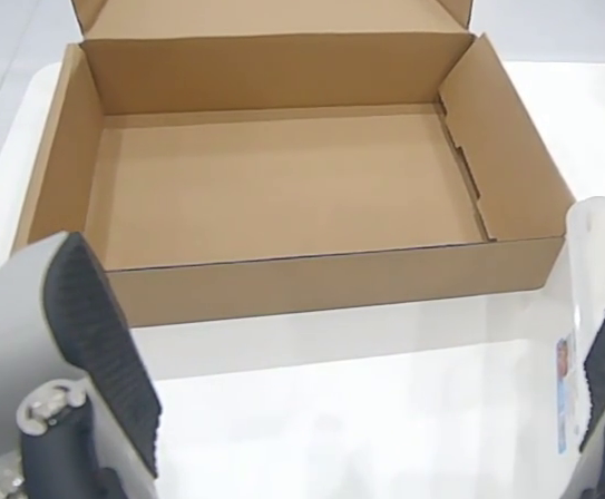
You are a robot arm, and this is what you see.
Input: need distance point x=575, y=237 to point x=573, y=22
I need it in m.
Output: 1.684 metres
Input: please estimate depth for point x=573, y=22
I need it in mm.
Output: 1631 millimetres
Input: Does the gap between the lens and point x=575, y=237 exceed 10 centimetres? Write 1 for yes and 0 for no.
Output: 1
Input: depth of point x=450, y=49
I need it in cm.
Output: 45.6 centimetres
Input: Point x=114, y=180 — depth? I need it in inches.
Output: 17.0 inches
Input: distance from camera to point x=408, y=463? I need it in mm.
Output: 301 millimetres
